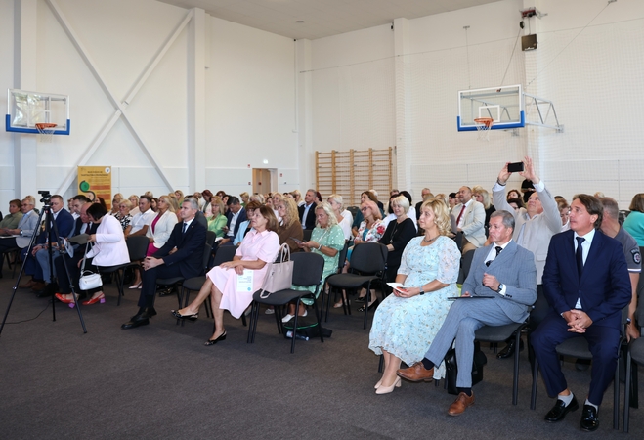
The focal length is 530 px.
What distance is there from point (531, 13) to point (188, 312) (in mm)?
10225

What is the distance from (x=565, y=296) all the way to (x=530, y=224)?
113cm

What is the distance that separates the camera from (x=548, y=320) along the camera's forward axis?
329 centimetres

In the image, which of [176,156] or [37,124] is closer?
[37,124]

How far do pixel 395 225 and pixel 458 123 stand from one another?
6.07 m

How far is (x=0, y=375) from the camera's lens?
12.9 feet

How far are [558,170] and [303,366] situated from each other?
940 cm

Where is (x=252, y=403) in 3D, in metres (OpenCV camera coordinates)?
(-0.44, 1.16, 3.38)

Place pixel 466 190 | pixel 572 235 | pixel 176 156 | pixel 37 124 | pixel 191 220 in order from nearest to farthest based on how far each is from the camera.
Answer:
1. pixel 572 235
2. pixel 191 220
3. pixel 466 190
4. pixel 37 124
5. pixel 176 156

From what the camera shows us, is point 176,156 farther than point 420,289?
Yes

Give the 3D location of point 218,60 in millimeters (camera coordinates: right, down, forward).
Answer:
(-2681, -4135, 13758)

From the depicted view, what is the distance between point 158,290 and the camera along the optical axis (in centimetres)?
704

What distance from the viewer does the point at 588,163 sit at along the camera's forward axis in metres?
11.2

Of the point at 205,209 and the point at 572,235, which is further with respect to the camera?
the point at 205,209

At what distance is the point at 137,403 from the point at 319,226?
285 cm

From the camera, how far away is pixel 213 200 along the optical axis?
812cm

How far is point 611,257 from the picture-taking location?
3113mm

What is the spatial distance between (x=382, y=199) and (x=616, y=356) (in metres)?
11.8

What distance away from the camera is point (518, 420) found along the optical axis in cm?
308

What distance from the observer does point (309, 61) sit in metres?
15.7

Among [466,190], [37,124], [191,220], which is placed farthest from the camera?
[37,124]

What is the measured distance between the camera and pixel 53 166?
10.9m

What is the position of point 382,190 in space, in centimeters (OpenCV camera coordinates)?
(164, -81, 1438)
